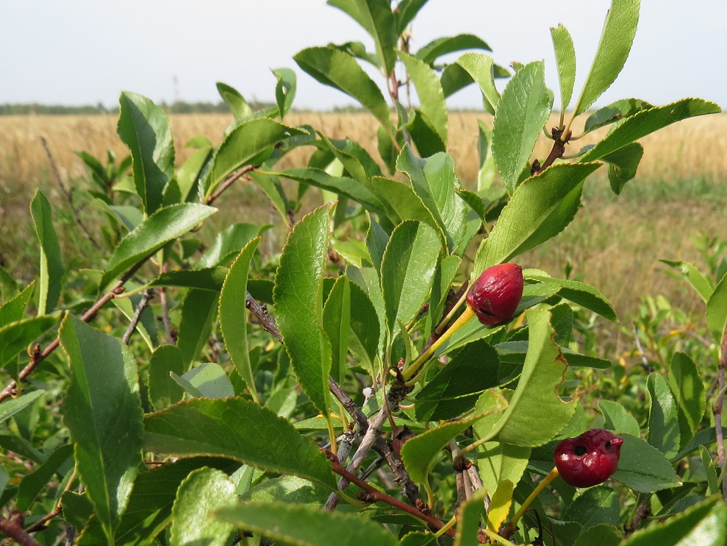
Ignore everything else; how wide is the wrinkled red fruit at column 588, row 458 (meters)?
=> Looks like 0.011 m.
